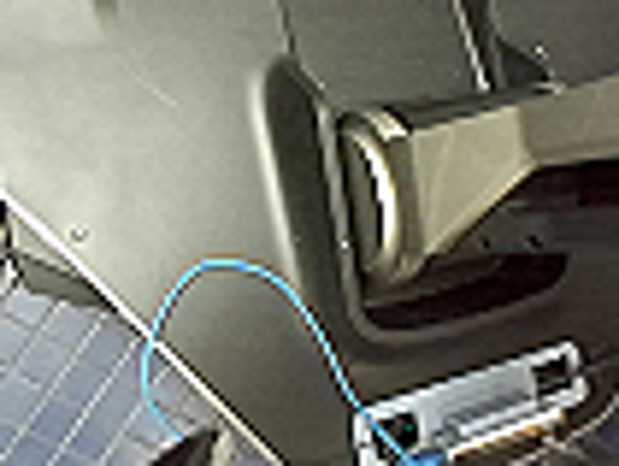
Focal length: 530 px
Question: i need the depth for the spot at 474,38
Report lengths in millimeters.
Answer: I'd say 488 mm.

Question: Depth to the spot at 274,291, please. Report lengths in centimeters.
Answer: It's about 37.9 cm away.

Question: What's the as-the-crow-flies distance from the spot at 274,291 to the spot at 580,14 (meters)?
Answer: 0.389 m or so.

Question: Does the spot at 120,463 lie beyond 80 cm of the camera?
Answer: no

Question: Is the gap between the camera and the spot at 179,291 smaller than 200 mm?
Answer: no

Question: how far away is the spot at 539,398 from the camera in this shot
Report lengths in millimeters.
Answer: About 448 mm.

